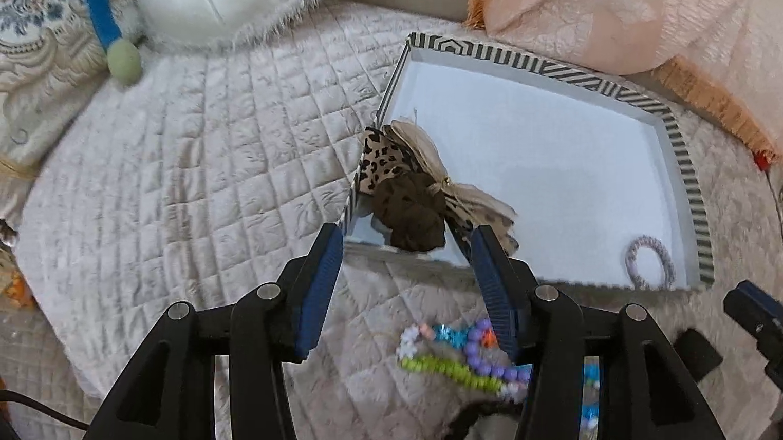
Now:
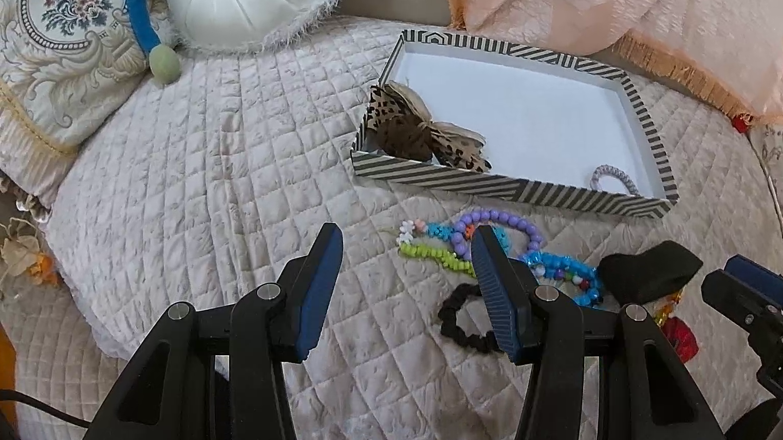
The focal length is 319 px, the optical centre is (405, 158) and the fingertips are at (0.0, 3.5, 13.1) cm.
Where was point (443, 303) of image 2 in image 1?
[450, 423]
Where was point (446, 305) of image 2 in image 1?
[454, 429]
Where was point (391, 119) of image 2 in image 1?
[393, 179]
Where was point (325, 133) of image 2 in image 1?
[305, 179]
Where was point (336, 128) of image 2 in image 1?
[319, 173]
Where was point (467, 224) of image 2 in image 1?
[484, 328]
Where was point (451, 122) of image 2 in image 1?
[472, 185]
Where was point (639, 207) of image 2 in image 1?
[671, 294]
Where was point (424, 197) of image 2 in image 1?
[432, 286]
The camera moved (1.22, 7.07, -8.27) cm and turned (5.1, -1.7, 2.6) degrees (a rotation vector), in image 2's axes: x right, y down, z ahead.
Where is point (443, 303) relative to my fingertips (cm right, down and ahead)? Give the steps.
Same point in image 1: (450, 423)
Lens distortion: too large to triangulate
Depth: about 20.9 cm
Right of the camera: about 2.7 cm
Down from the camera: about 10.3 cm
From the fingertips = (right, down, depth) - fingertips = (2.7, 10.3, 20.9) - (0.0, 3.5, 13.1) = (2.7, 6.8, 7.8) cm
Between the fingers? no
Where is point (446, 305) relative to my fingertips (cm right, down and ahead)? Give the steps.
Same point in image 1: (454, 429)
Lens distortion: too large to triangulate
Depth: about 20.4 cm
Right of the camera: about 2.9 cm
Down from the camera: about 10.2 cm
From the fingertips = (right, down, depth) - fingertips = (2.9, 10.2, 20.4) - (0.0, 3.5, 13.1) = (2.9, 6.7, 7.3) cm
Between the fingers? no
